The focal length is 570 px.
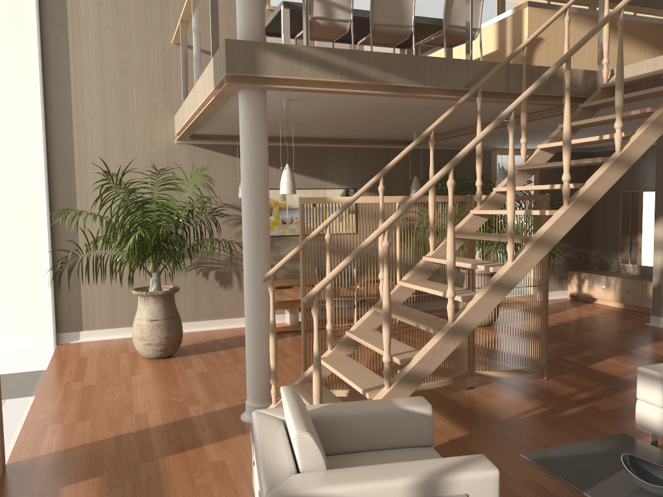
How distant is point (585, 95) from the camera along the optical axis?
4.93 m

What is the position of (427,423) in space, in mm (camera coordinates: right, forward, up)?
(473, 2845, -868)

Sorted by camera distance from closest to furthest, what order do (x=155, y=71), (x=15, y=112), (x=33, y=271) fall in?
(x=15, y=112) → (x=33, y=271) → (x=155, y=71)

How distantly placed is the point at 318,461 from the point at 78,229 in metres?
5.54

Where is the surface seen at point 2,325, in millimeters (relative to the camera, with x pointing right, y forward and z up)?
(-2136, 3726, -502)

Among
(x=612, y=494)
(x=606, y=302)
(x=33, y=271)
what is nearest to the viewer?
(x=612, y=494)

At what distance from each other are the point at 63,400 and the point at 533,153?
4.35 metres

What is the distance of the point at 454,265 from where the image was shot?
10.9 feet

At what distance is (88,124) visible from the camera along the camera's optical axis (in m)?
6.74

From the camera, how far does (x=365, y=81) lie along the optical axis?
4206 millimetres

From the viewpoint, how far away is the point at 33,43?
19.4ft

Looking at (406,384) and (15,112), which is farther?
(15,112)

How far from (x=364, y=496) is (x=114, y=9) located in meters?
6.56

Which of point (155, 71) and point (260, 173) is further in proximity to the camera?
point (155, 71)

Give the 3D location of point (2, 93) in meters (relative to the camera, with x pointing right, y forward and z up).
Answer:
(-2.35, 4.11, 1.11)

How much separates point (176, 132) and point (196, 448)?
4308 mm

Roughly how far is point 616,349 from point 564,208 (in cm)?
323

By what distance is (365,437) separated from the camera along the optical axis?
9.13 ft

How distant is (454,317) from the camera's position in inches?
135

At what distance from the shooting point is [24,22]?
537 cm

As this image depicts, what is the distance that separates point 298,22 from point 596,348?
15.1 ft

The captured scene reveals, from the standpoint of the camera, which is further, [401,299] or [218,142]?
[218,142]

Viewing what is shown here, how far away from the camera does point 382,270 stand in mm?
4214
